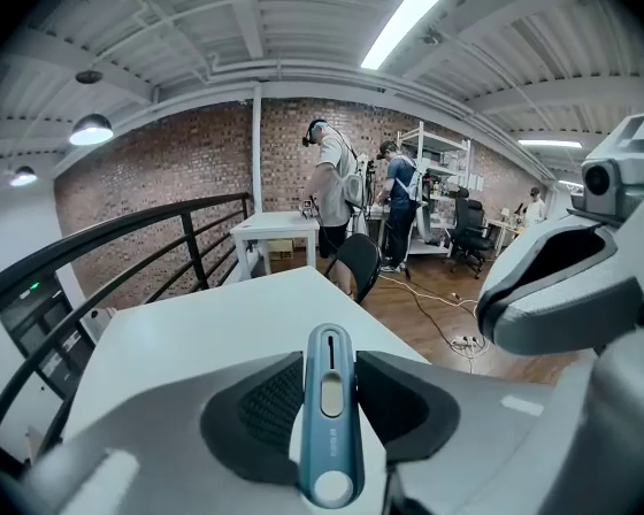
[request] Distance of the white table at [205, 329] from the lens?
[reply] approximately 30.9 centimetres
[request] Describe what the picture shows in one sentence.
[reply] A gripper holds a blue handheld object over a white table in a brick-walled workshop, where people wearing headgear and backpacks stand working in the background.
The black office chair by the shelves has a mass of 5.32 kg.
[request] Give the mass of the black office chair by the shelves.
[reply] 5.32 kg
[request] How far from the camera would you say point [220, 306] is?
[reply] approximately 38.2 centimetres
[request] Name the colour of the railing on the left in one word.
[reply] Black
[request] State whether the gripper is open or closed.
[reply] Closed around an object
[request] What's the depth to point [420, 202]?
[reply] approximately 177.6 centimetres
[request] How far is point [191, 358] away from the white table at [205, 329]?
[reply] approximately 7.5 centimetres
